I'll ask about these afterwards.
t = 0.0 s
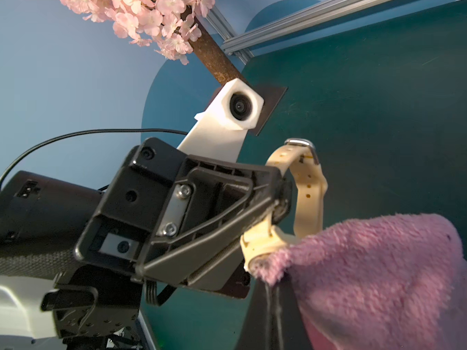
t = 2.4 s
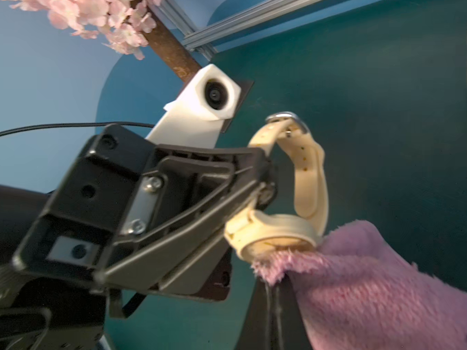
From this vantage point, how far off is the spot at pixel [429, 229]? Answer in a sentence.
The depth of the spot at pixel [429, 229] is 8.9 inches.

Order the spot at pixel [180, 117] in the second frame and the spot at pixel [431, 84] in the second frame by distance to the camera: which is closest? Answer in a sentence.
In the depth comparison of the spot at pixel [180, 117] in the second frame and the spot at pixel [431, 84] in the second frame, the closer one is the spot at pixel [180, 117] in the second frame.

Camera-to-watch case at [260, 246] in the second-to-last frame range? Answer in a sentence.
From where the picture was taken, the watch case at [260, 246] in the second-to-last frame is about 4.1 inches away.

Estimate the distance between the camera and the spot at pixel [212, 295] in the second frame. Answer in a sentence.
The spot at pixel [212, 295] in the second frame sits 5.7 inches from the camera.

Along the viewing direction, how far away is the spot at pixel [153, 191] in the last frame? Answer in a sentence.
Seen from the camera, the spot at pixel [153, 191] in the last frame lies at a depth of 5.1 inches.

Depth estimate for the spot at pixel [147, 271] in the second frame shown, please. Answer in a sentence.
The spot at pixel [147, 271] in the second frame shown has a depth from the camera of 4.7 inches.

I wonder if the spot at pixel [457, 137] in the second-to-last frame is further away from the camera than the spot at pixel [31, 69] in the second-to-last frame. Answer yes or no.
no

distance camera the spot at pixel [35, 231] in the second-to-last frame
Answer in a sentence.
The spot at pixel [35, 231] in the second-to-last frame has a depth from the camera of 6.8 inches.

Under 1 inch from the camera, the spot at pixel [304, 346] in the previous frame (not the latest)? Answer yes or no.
no

